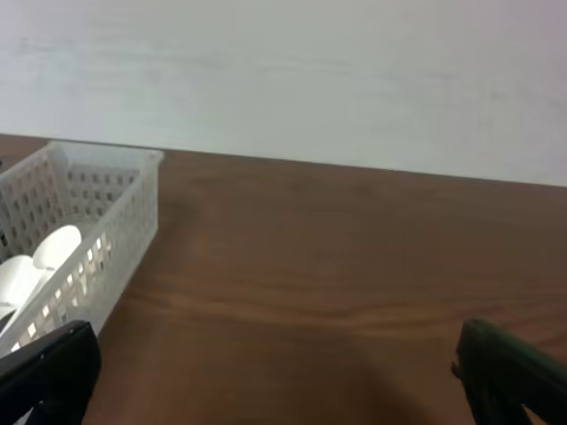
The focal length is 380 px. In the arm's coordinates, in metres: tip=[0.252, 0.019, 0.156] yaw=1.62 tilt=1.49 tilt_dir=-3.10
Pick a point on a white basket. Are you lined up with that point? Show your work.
White basket: at (121, 223)
Going straight down, the gripper lands: below the picture
Error right in the picture ≈ -0.118 m
Error up in the picture ≈ 0.196 m
Picture right, in the arm's axes = (cos(yaw), sin(yaw)) = (cos(1.62), sin(1.62)) = (-0.049, 0.999)
Picture up, in the arm's axes = (-sin(yaw), cos(yaw)) = (-0.999, -0.049)
Move = error right × picture right + error up × picture up = -0.118 × (-0.049, 0.999) + 0.196 × (-0.999, -0.049) = (-0.190, -0.127) m
Target = tip + move = (0.252, 0.019) + (-0.190, -0.127) = (0.062, -0.108) m
Distance to move = √((-0.190)² + (-0.127)²) = 0.229 m
Lined up (within 0.02 m)? 0.229 ≥ 0.02, so no
